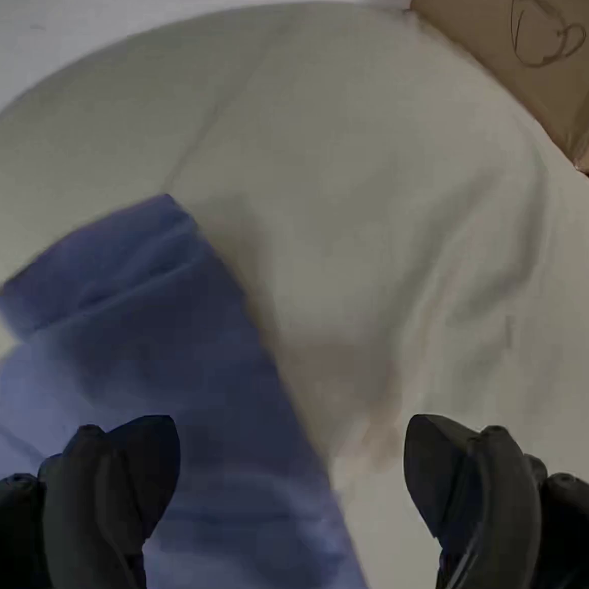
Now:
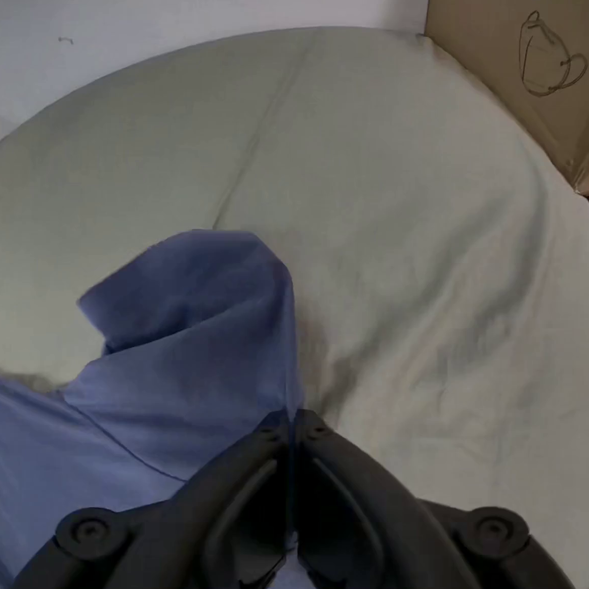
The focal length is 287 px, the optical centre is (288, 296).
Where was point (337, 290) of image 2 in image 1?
[303, 271]
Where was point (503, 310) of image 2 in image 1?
[503, 294]
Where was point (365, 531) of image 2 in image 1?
on the gripper
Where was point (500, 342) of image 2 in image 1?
[501, 333]
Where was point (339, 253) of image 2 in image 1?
[307, 228]
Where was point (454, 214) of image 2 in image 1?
[444, 185]
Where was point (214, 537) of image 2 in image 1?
on the gripper
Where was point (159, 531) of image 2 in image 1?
on the gripper
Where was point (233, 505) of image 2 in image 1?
on the gripper
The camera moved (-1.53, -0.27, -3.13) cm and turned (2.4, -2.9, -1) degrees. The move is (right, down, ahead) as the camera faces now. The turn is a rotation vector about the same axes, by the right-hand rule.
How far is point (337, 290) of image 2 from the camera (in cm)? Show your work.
In image 1: (303, 271)
Lens distortion: small
Corrected for the turn = (303, 271) rotated by (-2.4, 2.9, 1) degrees = (318, 283)
Parallax in x = 318 - 337 = -19 px
Pixels from centre = 318 - 288 = 30 px
Depth = (focal length · move right - pixels from centre · move ahead) / parallax = (287 · (-1.53) - 30 · (-3.13)) / (-19) = (-439.11 - (-93.9)) / (-19) = -345.21 / (-19) = 18.2 cm
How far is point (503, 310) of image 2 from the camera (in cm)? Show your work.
In image 1: (503, 294)
Lens distortion: too large to triangulate
Depth ≈ 16.3 cm
